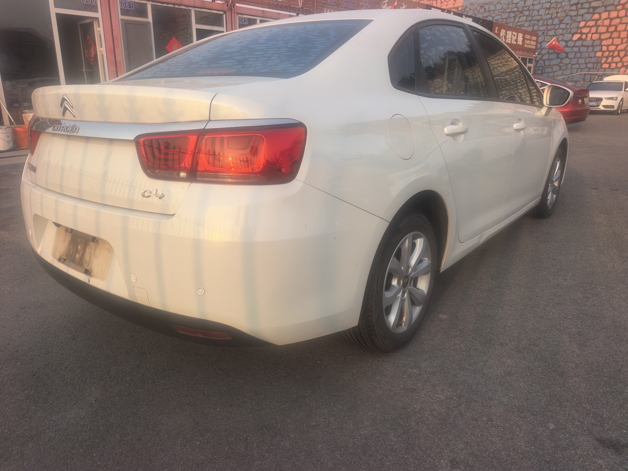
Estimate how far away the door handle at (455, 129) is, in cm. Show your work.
Endpoints: (444, 130), (467, 130)
Real size ≈ 10.5 cm
Apparent size = 467 - 444 = 23 px
Focal length ≈ 440 px
Distance from the camera = focal length · real size / apparent size = 440 · 10.5 / 23 = 200.9 cm
